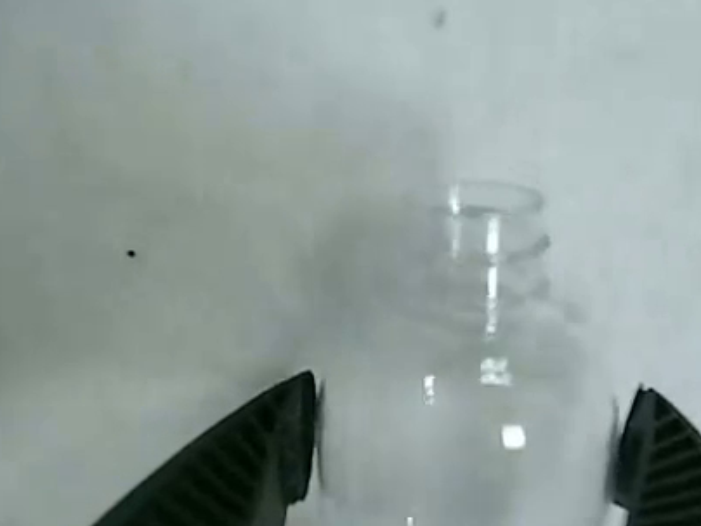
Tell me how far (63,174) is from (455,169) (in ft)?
0.202

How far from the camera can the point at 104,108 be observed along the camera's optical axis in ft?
0.405

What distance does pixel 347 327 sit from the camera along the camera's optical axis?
5.20 inches

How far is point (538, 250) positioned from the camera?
13.0 centimetres

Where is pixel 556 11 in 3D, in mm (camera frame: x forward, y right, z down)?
(118, 30, -37)

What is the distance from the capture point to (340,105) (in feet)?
0.405

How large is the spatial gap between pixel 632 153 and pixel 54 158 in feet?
0.297

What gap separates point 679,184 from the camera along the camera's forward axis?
12.6 cm

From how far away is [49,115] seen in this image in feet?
0.405

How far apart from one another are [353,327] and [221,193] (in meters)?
0.031

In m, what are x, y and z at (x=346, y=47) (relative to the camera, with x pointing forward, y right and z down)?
(0.120, -0.001, -0.032)

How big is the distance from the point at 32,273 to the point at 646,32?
103 millimetres

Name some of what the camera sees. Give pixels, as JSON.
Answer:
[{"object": "clear bottle", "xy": [483, 429]}]

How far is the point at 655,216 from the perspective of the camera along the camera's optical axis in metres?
0.128

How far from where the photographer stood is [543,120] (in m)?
0.123
